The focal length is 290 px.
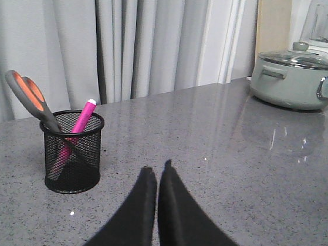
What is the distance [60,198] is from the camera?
41.0cm

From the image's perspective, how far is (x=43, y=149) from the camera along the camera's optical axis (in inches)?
20.54

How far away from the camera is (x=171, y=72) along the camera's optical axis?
0.89m

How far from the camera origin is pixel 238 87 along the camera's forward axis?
1.04 meters

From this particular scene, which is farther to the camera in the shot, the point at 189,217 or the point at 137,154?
the point at 137,154

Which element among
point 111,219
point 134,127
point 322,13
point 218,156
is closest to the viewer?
point 111,219

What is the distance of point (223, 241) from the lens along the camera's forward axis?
67mm

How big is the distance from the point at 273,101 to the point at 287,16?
0.55 metres

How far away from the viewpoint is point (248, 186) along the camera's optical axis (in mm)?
482

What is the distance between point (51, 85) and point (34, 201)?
1.036 ft

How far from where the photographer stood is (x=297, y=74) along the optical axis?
797mm

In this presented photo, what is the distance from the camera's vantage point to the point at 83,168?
421 mm

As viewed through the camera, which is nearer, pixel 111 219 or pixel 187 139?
pixel 111 219

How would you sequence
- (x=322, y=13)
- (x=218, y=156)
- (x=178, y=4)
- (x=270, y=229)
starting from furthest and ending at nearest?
(x=322, y=13), (x=178, y=4), (x=218, y=156), (x=270, y=229)

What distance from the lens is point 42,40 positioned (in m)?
0.59

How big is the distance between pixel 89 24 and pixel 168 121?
0.29 meters

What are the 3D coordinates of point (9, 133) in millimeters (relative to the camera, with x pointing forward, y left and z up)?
(560, 299, -21)

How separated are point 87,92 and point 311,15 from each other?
0.95m

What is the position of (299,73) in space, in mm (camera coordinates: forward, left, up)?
(794, -371, 136)

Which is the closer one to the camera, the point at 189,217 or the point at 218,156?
the point at 189,217

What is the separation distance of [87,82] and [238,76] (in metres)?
0.67

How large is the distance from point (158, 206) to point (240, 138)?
0.57 metres

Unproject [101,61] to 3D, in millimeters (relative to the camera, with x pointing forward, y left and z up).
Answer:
(715, 158, 155)
